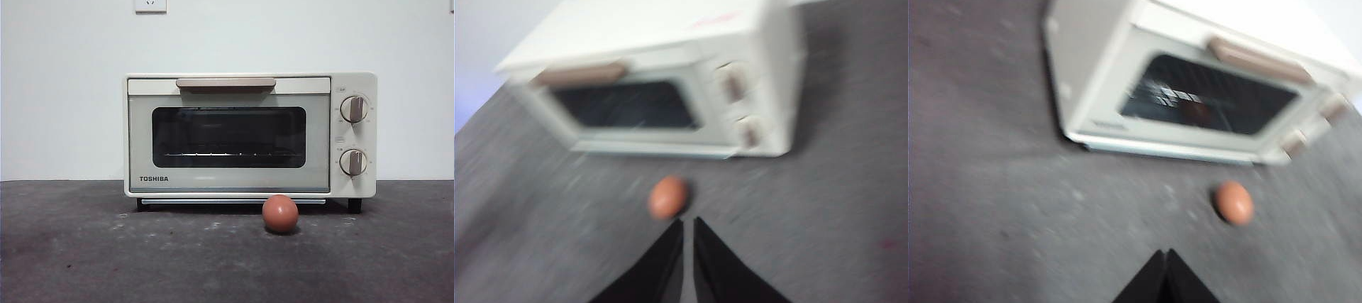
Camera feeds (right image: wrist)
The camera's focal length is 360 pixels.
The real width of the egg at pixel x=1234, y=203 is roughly 5.3cm.
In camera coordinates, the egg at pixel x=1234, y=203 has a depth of 46.7cm.
